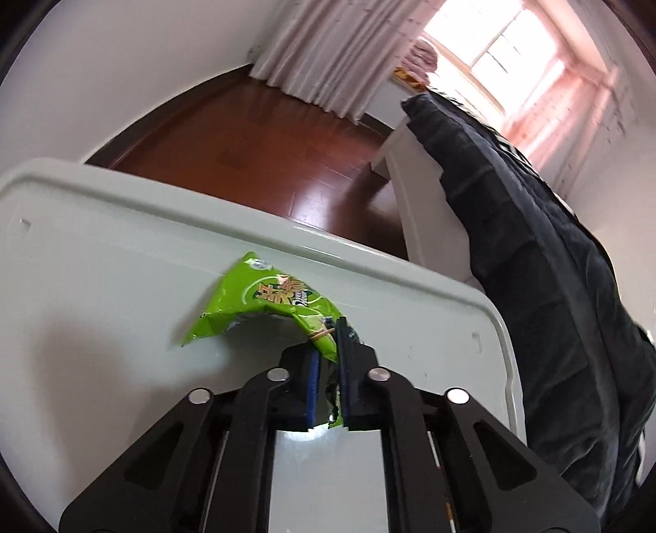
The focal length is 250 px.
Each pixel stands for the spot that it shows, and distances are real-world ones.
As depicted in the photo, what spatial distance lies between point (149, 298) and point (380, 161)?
1.21 m

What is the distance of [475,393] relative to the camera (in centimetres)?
20.9

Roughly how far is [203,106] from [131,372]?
48.33 inches

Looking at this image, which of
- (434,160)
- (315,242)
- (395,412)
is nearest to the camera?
(395,412)

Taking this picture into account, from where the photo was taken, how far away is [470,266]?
0.45m

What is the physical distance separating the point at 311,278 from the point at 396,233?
0.90 m

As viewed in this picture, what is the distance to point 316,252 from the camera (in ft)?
0.65

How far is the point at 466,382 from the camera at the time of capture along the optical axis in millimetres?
211

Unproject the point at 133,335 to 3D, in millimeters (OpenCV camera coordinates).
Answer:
(-110, 39, 105)

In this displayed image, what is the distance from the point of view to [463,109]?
69.6 centimetres

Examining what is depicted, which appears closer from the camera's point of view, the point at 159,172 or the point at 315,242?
the point at 315,242

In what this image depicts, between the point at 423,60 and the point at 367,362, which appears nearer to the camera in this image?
the point at 367,362

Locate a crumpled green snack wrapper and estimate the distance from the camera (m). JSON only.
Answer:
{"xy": [263, 304], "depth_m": 0.117}

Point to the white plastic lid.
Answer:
(102, 287)

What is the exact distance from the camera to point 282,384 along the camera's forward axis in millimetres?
74

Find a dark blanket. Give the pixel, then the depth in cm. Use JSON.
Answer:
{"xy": [533, 247], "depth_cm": 33.4}

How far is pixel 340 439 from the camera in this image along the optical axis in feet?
0.43

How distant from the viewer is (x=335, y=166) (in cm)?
109.2

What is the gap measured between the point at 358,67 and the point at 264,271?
163.9 cm

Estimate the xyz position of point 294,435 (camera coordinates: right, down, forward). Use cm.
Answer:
(-2.1, 9.8, 12.2)
